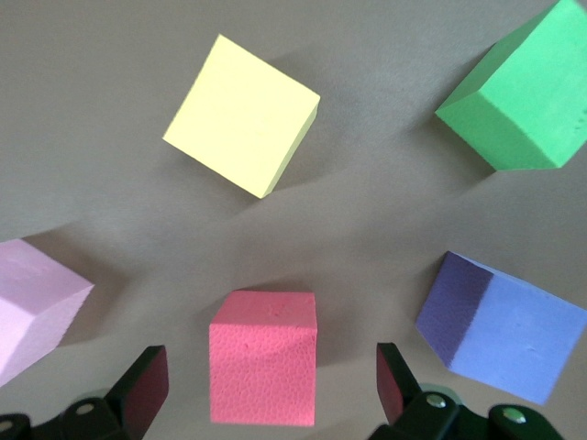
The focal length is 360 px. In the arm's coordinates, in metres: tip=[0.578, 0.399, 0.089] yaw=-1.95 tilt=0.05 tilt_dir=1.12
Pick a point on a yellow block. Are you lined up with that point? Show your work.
Yellow block: pixel (243, 118)
Spot straight below the gripper: (279, 317)
Offset right in the picture ≈ -0.015 m
Offset up in the picture ≈ 0.109 m
Picture right, in the arm's axes = (cos(yaw), sin(yaw)) = (cos(-1.95), sin(-1.95)) = (-0.370, -0.929)
Picture up, in the arm's axes = (-sin(yaw), cos(yaw)) = (0.929, -0.370)
Move = offset right × picture right + offset up × picture up = -0.015 × (-0.370, -0.929) + 0.109 × (0.929, -0.370) = (0.107, -0.026) m
Goal = tip + move = (0.578, 0.399) + (0.107, -0.026) = (0.685, 0.373) m
Distance to move = √(0.107² + (-0.026)²) = 0.110 m
Lined up (within 0.02 m)? 0.110 ≥ 0.02, so no
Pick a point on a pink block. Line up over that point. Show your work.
Pink block: pixel (263, 332)
Spot straight below the gripper: (279, 317)
Offset right in the picture ≈ -0.008 m
Offset up in the picture ≈ -0.005 m
Picture right, in the arm's axes = (cos(yaw), sin(yaw)) = (cos(-1.95), sin(-1.95)) = (-0.370, -0.929)
Picture up, in the arm's axes = (-sin(yaw), cos(yaw)) = (0.929, -0.370)
Move = offset right × picture right + offset up × picture up = -0.008 × (-0.370, -0.929) + (-0.005) × (0.929, -0.370) = (-0.002, 0.009) m
Goal = tip + move = (0.578, 0.399) + (-0.002, 0.009) = (0.576, 0.408) m
Distance to move = √((-0.002)² + 0.009²) = 0.009 m
Already lined up (within 0.02 m)? 0.009 < 0.02, so yes
